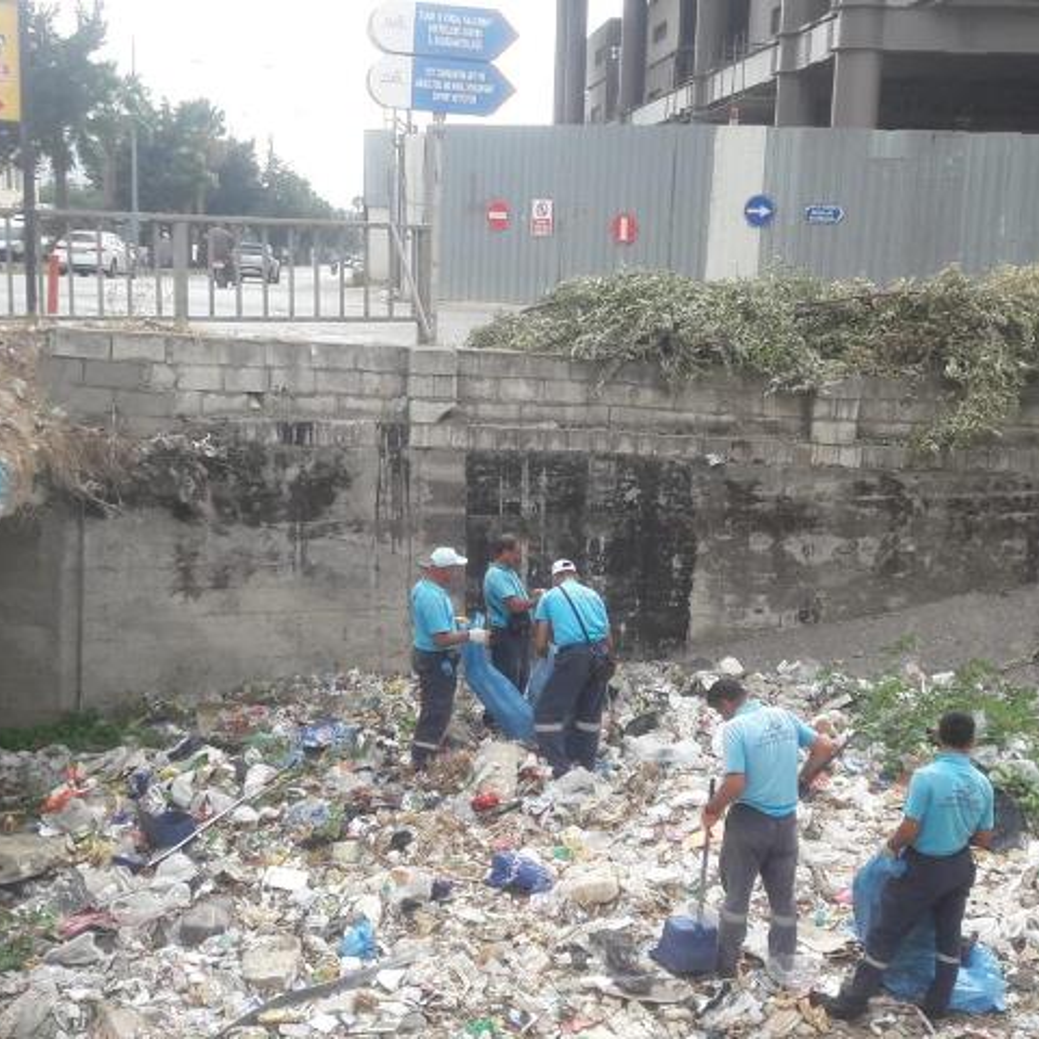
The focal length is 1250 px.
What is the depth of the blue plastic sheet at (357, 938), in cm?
569.1
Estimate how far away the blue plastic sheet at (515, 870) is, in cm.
626.2
